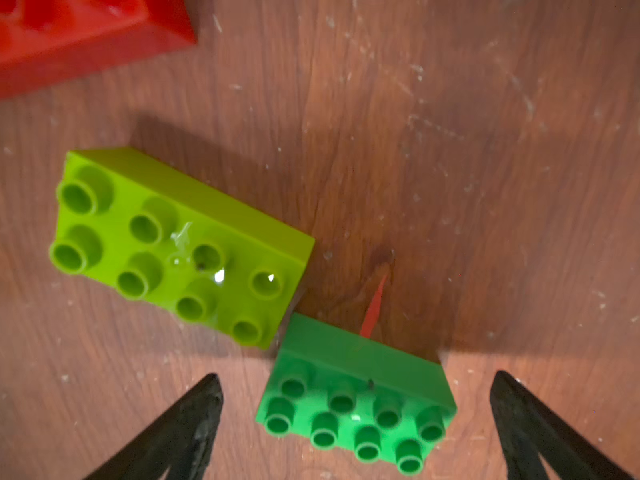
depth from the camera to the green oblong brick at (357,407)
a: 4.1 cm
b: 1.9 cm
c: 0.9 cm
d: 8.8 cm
d
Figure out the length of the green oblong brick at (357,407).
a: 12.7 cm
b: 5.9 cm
b
